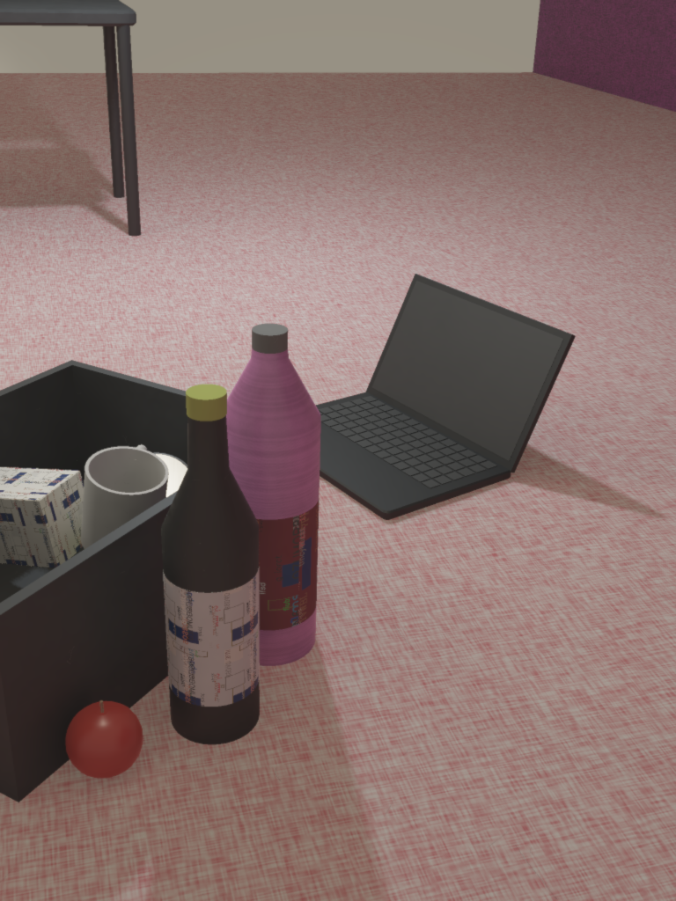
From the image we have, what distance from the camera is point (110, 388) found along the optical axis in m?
1.15

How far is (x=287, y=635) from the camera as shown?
0.96 metres

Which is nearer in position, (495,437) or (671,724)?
(671,724)

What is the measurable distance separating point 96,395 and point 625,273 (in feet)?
4.45

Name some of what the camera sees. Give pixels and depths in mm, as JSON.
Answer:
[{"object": "mug", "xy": [120, 477], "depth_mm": 998}, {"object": "laptop", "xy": [442, 402], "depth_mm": 1416}]

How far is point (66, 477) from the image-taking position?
39.74 inches

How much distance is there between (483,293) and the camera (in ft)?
6.60

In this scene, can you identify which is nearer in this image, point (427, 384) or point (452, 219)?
point (427, 384)

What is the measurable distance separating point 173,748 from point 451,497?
518 millimetres

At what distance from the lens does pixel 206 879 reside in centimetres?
74.6

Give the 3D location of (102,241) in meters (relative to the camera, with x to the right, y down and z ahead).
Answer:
(-0.508, -0.451, 2.268)

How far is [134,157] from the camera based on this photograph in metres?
2.25

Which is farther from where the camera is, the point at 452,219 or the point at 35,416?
the point at 452,219

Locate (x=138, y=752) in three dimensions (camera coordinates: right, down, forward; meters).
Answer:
(-0.157, 0.238, 0.827)

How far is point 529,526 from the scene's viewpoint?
3.975 feet

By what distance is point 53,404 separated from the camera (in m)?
1.15

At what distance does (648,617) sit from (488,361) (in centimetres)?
44.0

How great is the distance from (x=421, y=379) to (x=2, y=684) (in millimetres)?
826
